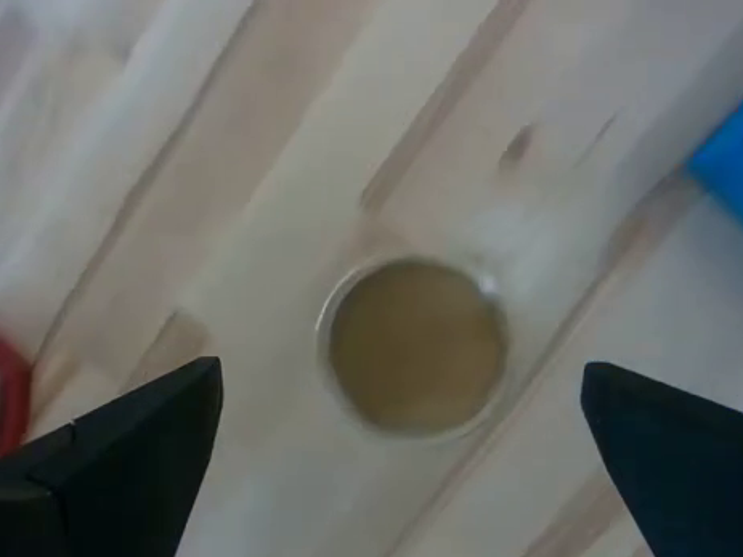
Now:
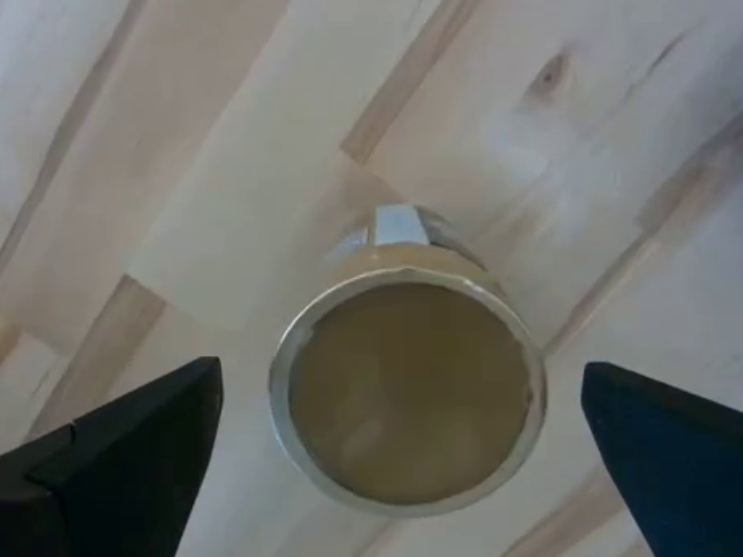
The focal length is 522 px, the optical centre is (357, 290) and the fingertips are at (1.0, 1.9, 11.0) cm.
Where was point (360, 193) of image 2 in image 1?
[372, 240]
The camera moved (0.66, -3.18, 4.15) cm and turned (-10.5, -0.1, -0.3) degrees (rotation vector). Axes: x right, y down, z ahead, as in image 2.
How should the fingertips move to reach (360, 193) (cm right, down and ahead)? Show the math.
Match in image 1: (372, 240)
Lens distortion: small
Without the rotation = (372, 240) rotated by (10.5, 0.1, 0.3) degrees = (374, 141)
Disparity in y = 141 - 193 = -52 px
Pixels from centre = 141 - 290 = -149 px
Depth = (focal length × move down - pixels from centre × move ahead) / disparity = (522 × (-3.18) - (-149) × 4.15) / (-52) = (-1659.96 - (-618.35)) / (-52) = -1041.61 / (-52) = 20.0 cm
Right of the camera = (x - centre x) × depth / focal length = (360 - 357) × 20.0 / 522 = 0.1 cm
Down from the camera = (y - centre y) × depth / focal length = (193 - 290) × 20.0 / 522 = -3.7 cm
From the fingertips = (right, down, depth) - fingertips = (0.1, -3.7, 20.0) - (1.0, 1.9, 11.0) = (-0.9, -5.6, 9.0) cm
Between the fingers? no
